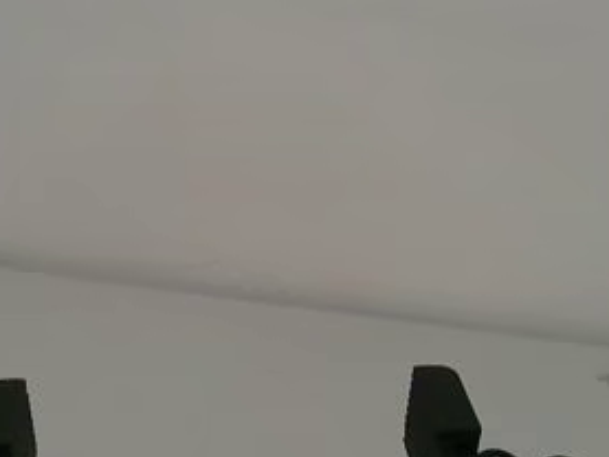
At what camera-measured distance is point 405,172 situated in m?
0.445

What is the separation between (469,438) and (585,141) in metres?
0.301

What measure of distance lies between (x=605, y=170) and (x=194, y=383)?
219 mm

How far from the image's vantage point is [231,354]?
0.429 m

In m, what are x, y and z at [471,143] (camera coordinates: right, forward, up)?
(0.079, 0.434, 0.040)

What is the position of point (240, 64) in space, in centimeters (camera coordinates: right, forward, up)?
(-3.2, 42.8, 7.9)

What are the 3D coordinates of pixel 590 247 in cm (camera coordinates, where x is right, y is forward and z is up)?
(14.1, 45.3, -1.0)

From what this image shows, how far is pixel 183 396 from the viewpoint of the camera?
0.395m

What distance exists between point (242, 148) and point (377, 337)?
12.1 centimetres

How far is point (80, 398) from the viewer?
0.384 m

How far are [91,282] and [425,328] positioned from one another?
18.5cm

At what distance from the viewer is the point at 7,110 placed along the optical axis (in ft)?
1.489

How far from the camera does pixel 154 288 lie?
479mm

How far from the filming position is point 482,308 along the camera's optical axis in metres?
0.475

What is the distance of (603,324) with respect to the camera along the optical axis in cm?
47.1

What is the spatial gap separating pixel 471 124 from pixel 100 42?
0.186 m

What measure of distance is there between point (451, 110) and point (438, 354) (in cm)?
12.2

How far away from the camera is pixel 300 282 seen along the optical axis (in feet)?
1.582
